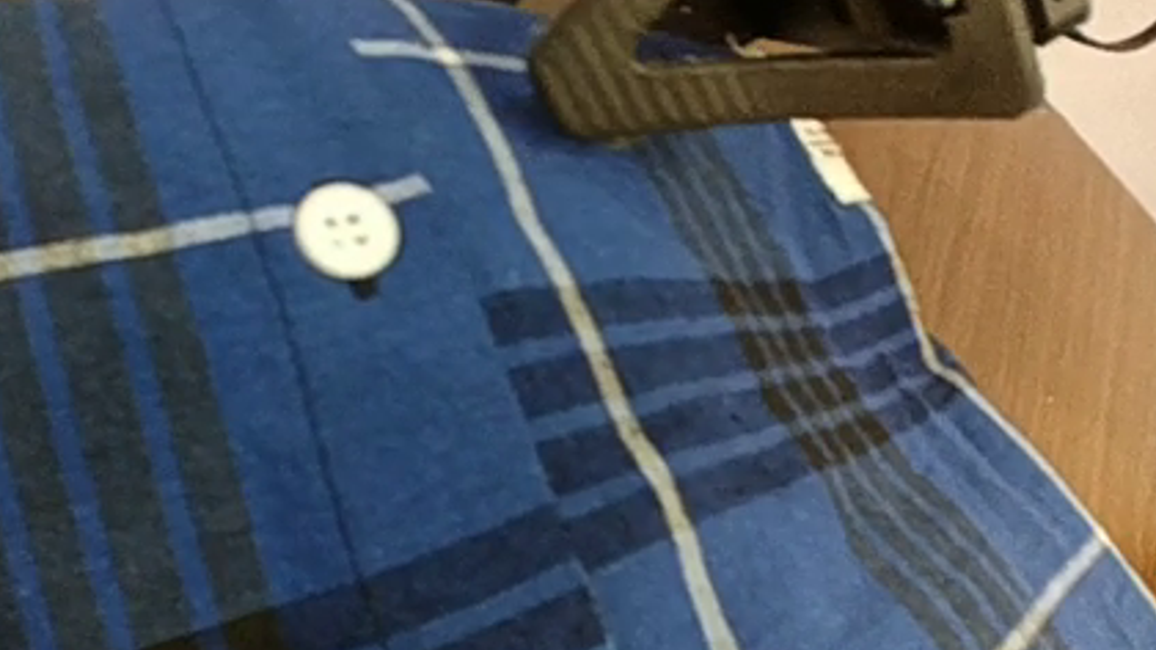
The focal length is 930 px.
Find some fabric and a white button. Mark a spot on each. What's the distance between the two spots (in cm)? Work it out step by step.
Fabric: at (48, 549), depth ≈ 9.3 cm
White button: at (348, 227), depth ≈ 11.4 cm
Gap in the image plane ≈ 4.9 cm
Depth gap = 11.4 - 9.3 = 2.1 cm
Distance = √(gap in the image plane² + depth gap²) = √(4.9² + 2.1²) = 5.3 cm
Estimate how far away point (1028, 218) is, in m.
0.323
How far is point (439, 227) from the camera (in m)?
0.120
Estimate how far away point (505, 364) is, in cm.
11.7
